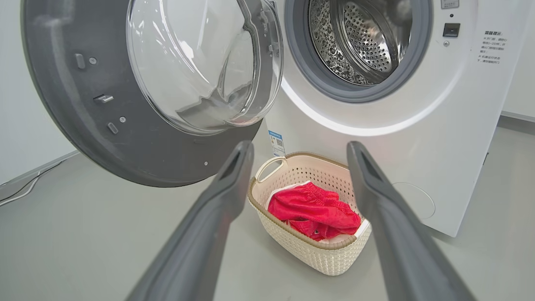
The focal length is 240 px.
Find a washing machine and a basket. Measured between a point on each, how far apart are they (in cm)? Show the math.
Washing machine: at (166, 33), depth ≈ 30.2 cm
Basket: at (328, 257), depth ≈ 45.0 cm
Gap in the image plane ≈ 42.4 cm
Depth gap = 45.0 − 30.2 = 14.8 cm
Total distance = √(gap in the image plane² + depth gap²) = √(42.4² + 14.8²) = 44.9 cm
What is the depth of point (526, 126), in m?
0.85
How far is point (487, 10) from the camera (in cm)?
30.3
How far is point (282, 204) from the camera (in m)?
0.54
